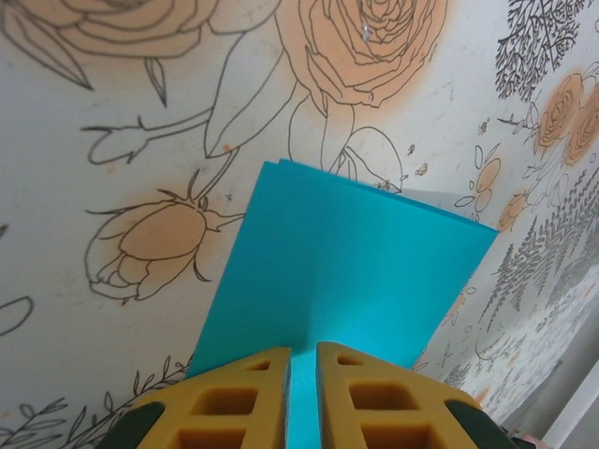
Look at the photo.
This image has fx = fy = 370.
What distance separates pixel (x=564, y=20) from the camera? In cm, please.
Its depth is about 10.3cm.
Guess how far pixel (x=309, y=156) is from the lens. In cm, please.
The depth is 6.8cm.
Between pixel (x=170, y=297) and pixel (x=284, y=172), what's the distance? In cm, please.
The distance is about 3.0cm.
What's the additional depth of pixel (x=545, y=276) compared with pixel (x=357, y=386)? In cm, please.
Something like 16.8cm.
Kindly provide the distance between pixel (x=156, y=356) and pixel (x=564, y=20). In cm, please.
13.5cm or so.
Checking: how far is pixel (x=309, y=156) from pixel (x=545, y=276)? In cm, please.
Just about 23.8cm.
